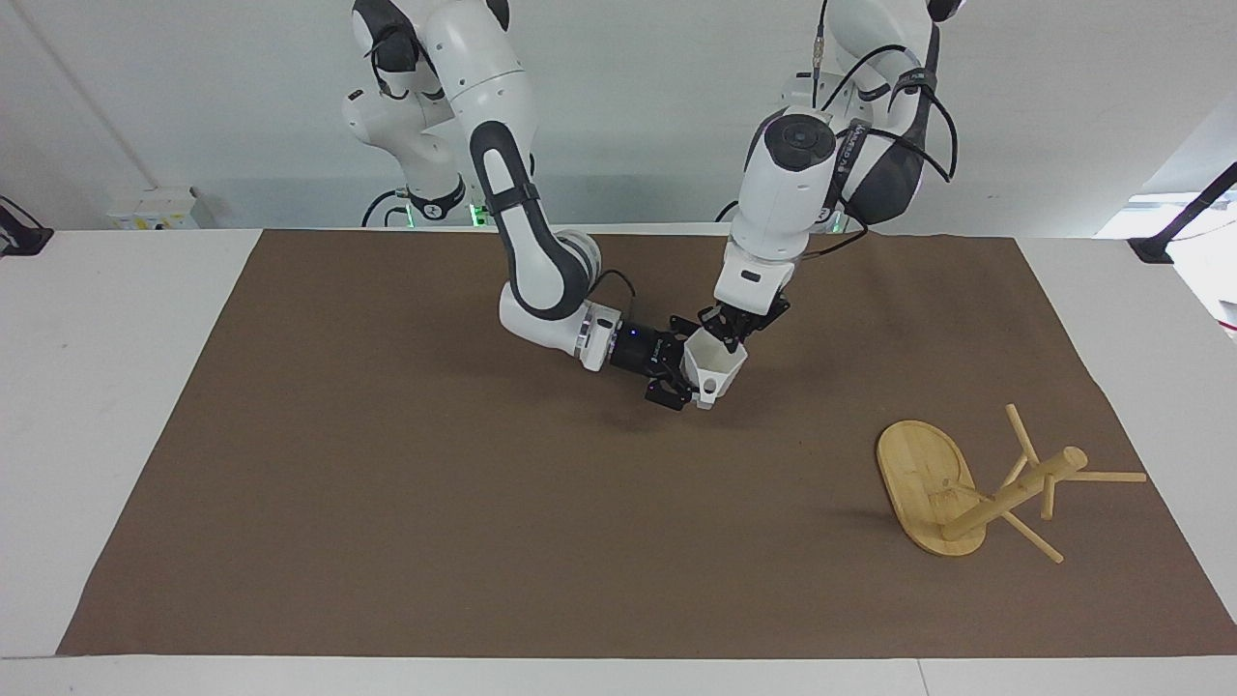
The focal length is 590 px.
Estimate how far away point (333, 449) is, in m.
0.94
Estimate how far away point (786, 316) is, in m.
1.13
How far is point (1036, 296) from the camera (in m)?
1.17
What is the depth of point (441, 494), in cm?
90.5
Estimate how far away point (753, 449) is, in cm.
96.1
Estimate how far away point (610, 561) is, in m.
0.85
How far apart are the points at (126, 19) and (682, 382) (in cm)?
165.2
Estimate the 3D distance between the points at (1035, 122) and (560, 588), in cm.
192.1
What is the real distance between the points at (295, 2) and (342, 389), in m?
1.05
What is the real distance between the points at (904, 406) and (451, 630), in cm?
78.9
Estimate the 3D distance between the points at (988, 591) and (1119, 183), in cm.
186.8
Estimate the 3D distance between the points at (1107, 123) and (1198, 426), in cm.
124.5
